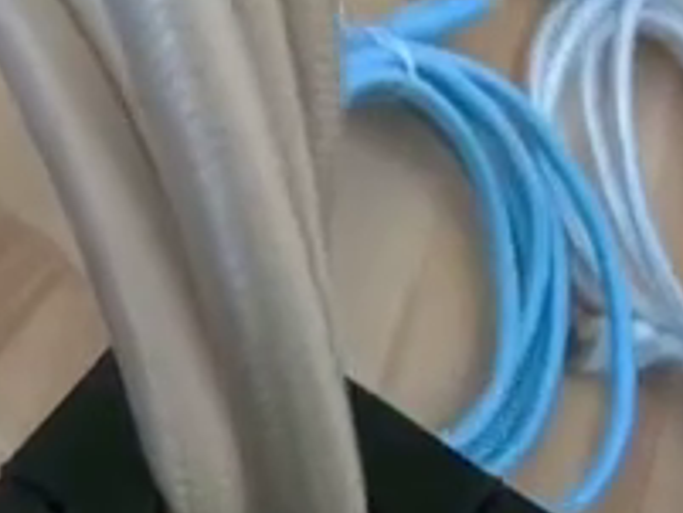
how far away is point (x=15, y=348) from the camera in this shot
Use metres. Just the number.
0.224
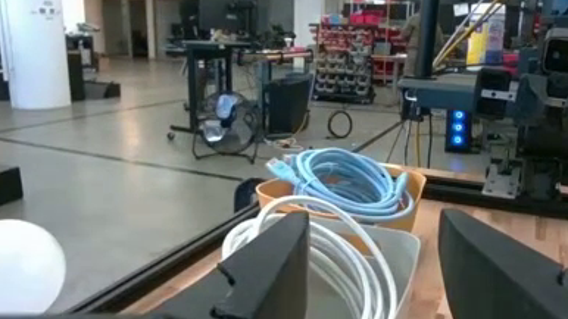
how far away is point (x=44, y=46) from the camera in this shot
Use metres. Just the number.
5.062
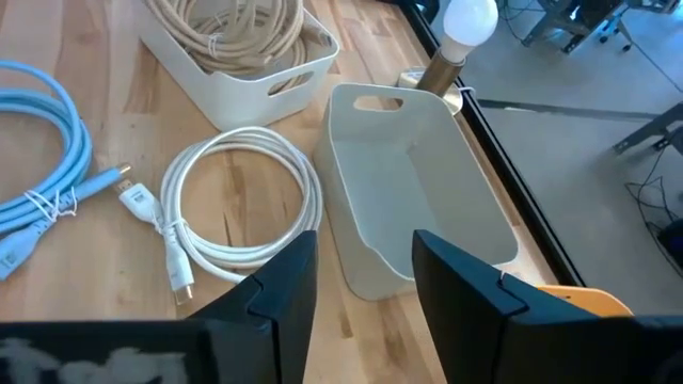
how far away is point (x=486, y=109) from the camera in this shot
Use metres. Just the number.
2.249
